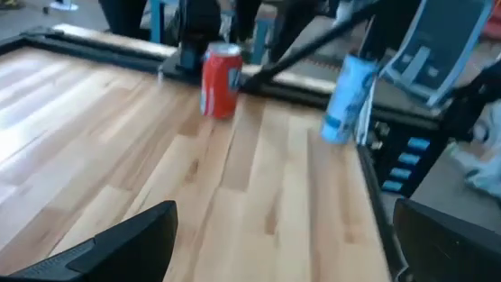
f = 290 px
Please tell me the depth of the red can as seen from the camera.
It's roughly 18.7 inches from the lens.

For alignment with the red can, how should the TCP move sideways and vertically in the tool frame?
2.7 inches to the left and 2.0 inches up, then it's aligned.

